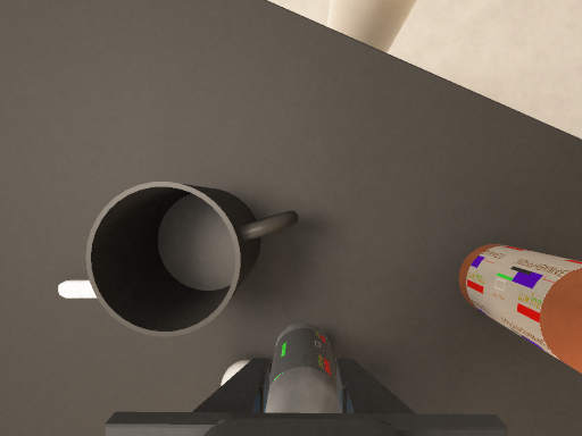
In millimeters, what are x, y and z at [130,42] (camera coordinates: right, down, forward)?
(-138, -150, 330)

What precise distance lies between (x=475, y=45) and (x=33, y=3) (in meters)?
1.148

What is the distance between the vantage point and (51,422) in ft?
1.137

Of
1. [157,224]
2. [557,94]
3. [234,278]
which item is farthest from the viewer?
[557,94]

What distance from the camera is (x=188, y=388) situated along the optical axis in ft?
1.120

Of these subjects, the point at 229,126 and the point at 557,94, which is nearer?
the point at 229,126

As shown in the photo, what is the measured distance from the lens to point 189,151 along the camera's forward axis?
33.2 cm

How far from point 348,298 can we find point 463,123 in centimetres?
17.8

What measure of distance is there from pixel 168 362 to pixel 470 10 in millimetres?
1244

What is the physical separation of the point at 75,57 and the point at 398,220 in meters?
0.311

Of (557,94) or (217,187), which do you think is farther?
(557,94)

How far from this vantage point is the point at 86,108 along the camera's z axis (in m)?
0.333

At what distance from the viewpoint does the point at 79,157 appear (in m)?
0.335

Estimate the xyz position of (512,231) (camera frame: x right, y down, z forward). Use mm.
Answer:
(188, 11, 327)

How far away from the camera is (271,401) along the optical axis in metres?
0.227

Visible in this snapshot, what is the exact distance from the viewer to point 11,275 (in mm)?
342

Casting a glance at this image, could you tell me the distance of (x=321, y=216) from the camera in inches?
13.05
